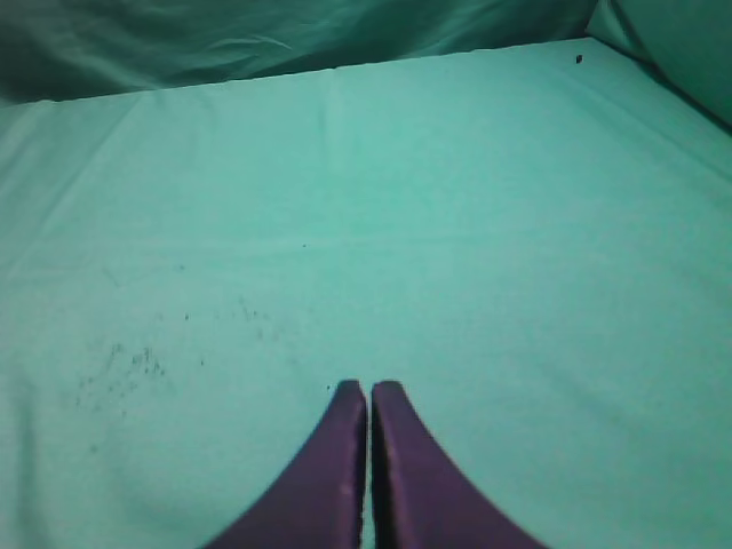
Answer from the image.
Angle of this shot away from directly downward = 50 degrees
